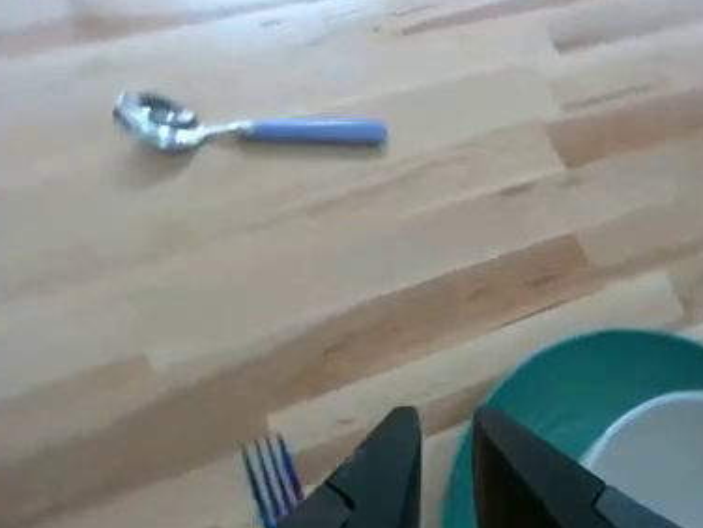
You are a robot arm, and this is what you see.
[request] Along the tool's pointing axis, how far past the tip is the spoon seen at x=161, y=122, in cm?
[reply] 30.9 cm
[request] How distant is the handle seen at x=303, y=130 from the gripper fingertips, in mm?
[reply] 330 mm
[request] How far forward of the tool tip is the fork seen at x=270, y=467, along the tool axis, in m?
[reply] 0.198 m
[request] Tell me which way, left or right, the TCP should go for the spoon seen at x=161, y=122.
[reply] left
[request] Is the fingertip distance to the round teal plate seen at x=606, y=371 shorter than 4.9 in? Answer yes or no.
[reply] no
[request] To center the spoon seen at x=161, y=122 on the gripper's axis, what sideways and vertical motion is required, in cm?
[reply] 16.3 cm left, 5.0 cm up
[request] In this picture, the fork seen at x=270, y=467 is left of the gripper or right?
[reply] left
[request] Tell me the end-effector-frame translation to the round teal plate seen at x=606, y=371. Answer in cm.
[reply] 11.4 cm right, 9.1 cm down, 24.0 cm forward
